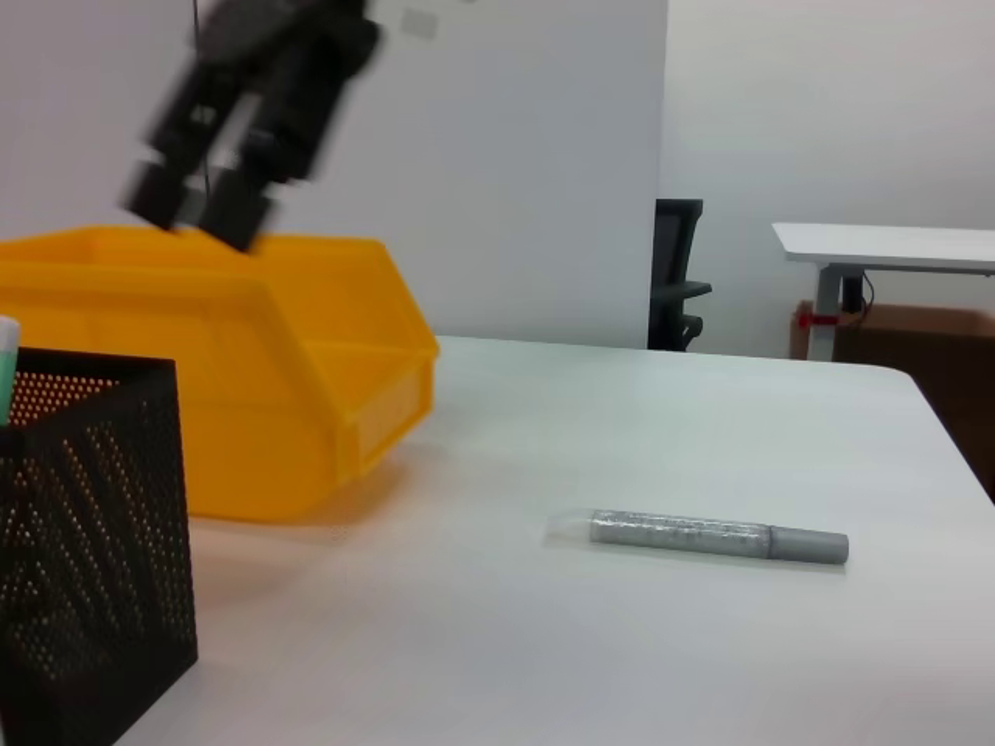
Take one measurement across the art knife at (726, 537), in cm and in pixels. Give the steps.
True size: about 13.1 cm
Edge pixels: (554, 522), (848, 549)
Apparent size = sqrt((848 - 554)^2 + (549 - 522)^2) = 295 px
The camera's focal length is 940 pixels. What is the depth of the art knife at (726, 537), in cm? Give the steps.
Distance = focal length * true size / apparent size = 940 * 13.1 / 295 = 41.7 cm
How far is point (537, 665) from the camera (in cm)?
33.9
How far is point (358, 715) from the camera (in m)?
0.309
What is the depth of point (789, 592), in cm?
39.3
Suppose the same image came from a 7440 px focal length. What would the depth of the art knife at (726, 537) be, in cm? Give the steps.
Distance = focal length * true size / apparent size = 7440 * 13.1 / 295 = 330.4 cm
